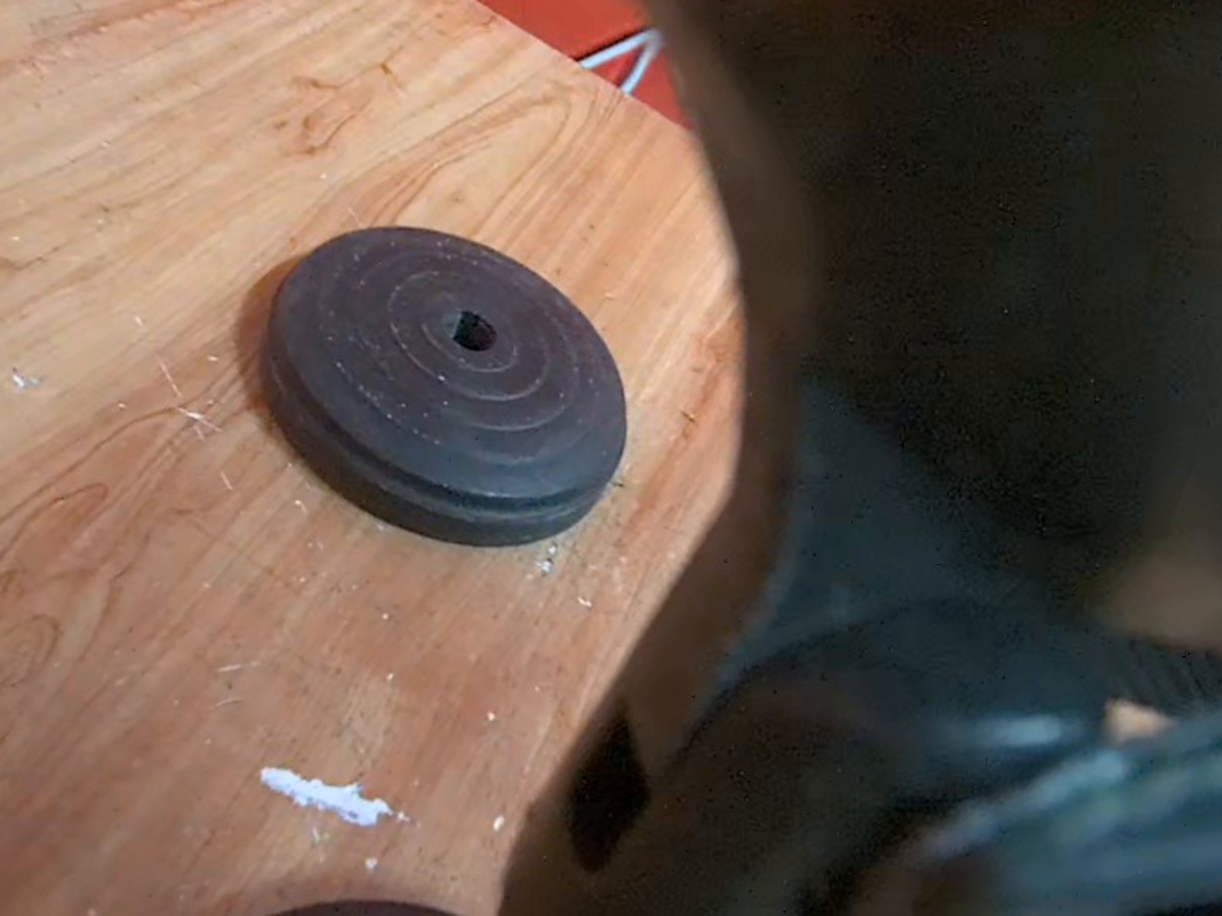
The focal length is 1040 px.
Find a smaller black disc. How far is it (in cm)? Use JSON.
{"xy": [440, 374], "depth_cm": 28.6}
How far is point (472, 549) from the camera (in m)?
0.280
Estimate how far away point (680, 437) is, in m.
0.344
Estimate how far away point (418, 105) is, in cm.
42.4
